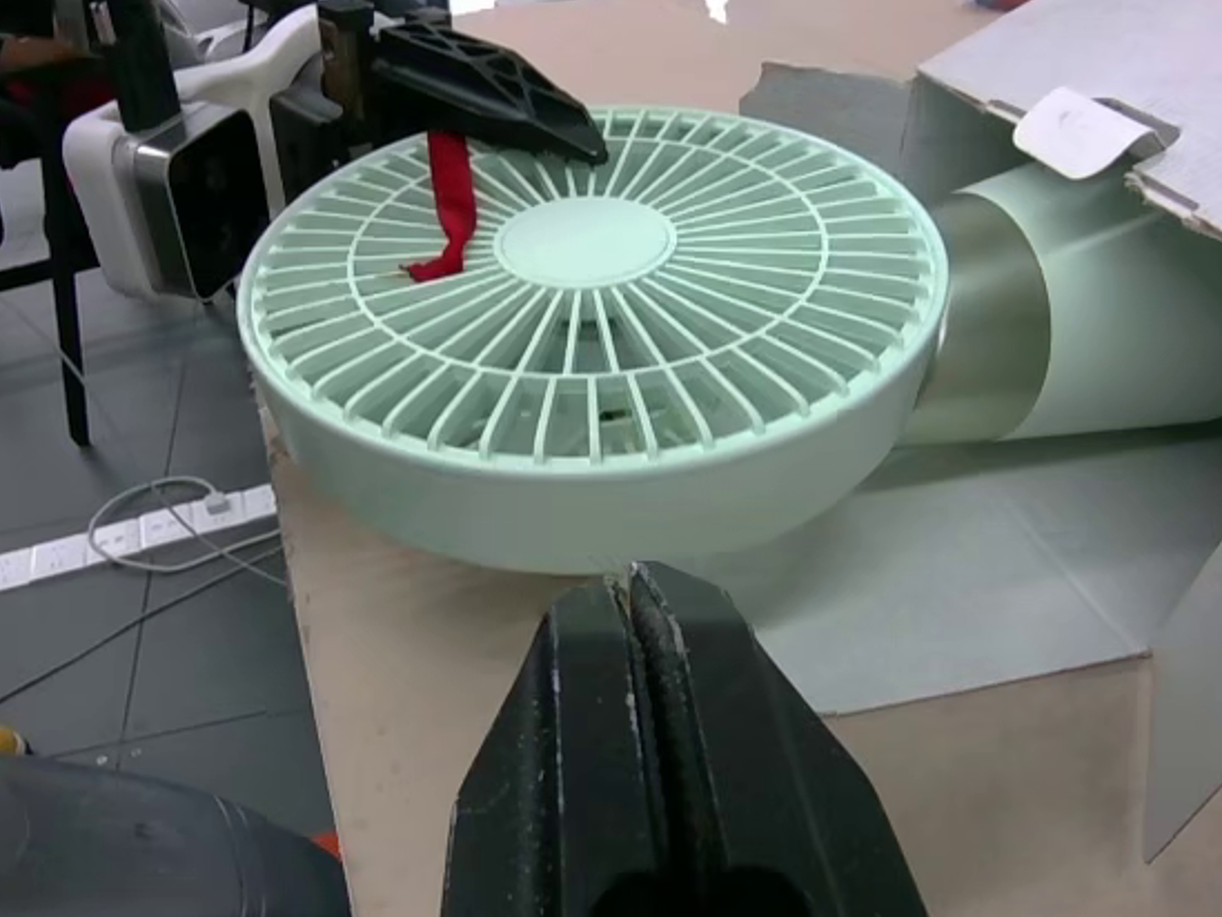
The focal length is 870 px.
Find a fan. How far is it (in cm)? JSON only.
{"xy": [673, 355], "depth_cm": 16.2}
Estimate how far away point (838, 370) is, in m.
0.152
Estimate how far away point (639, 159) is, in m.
0.214
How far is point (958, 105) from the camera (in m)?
0.244
